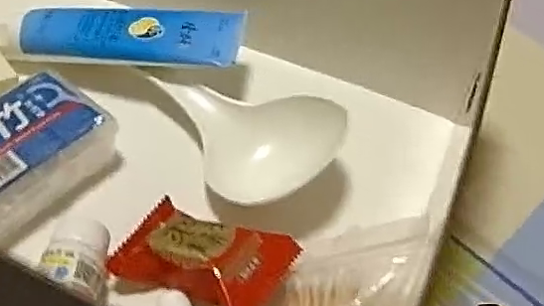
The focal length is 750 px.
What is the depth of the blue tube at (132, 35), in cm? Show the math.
Physical span ≈ 12.0 cm
Opposite edges: (18, 31), (243, 40)
Span in pixels = sqrt((243 - 18)^2 + (40 - 31)^2) = 225 px
Depth = focal length * physical span / span in pixels = 750 * 12.0 / 225 = 40.0 cm
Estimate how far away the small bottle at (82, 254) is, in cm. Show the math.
Physical span ≈ 2.7 cm
Opposite edges: (48, 238), (106, 265)
Span in pixels = sqrt((106 - 48)^2 + (265 - 238)^2) = 64 px
Depth = focal length * physical span / span in pixels = 750 * 2.7 / 64 = 31.6 cm
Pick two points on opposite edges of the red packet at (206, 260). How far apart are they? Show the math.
Physical span ≈ 7.0 cm
Opposite edges: (129, 236), (281, 284)
Span in pixels = sqrt((281 - 129)^2 + (284 - 236)^2) = 159 px
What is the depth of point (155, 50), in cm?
37.6
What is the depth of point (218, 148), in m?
0.364
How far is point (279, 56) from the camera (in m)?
0.423
